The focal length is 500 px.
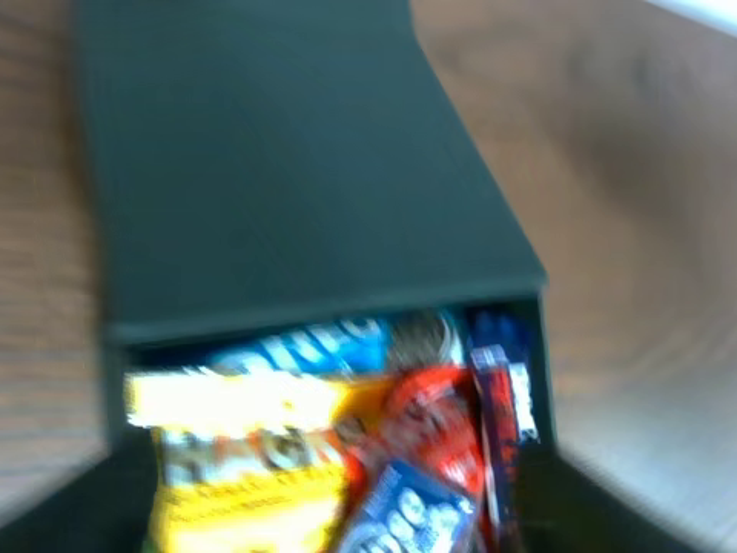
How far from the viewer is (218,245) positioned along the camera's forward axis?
0.182 m

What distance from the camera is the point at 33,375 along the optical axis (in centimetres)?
20.1

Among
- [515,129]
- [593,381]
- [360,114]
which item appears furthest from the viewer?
[593,381]

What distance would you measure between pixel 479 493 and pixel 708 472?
36.8 cm

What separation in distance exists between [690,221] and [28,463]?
1.844ft

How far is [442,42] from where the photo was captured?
344 mm

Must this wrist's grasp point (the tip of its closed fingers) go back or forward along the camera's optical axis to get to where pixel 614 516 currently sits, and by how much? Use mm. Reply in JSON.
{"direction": "back", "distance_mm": 31}

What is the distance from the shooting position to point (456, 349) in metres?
0.255

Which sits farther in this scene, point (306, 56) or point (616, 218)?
point (616, 218)

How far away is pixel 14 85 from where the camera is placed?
205 millimetres

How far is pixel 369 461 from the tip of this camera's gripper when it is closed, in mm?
139

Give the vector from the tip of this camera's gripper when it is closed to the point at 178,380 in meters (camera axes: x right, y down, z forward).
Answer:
(-0.065, 0.006, 0.092)

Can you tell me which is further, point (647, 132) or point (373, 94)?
point (647, 132)

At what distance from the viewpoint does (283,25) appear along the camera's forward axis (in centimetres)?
26.0

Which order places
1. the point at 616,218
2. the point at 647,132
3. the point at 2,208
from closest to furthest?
the point at 2,208, the point at 616,218, the point at 647,132

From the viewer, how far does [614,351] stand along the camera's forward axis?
42.3cm

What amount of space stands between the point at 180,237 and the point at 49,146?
93mm

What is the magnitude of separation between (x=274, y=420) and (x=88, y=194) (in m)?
0.132

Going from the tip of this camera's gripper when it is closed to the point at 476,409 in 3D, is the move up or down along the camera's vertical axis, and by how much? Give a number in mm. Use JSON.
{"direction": "down", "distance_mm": 32}

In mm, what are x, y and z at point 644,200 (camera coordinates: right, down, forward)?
(245, -68, 461)

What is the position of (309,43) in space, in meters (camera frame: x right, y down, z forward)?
(-0.031, -0.122, 0.260)

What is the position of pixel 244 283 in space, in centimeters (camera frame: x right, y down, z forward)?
(-4.6, 0.3, 18.1)

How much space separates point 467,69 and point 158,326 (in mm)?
289

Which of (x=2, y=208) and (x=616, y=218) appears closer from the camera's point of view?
(x=2, y=208)

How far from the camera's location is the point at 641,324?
44.6 cm

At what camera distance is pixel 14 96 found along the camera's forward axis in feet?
0.672

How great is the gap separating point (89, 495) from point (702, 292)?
0.571 m
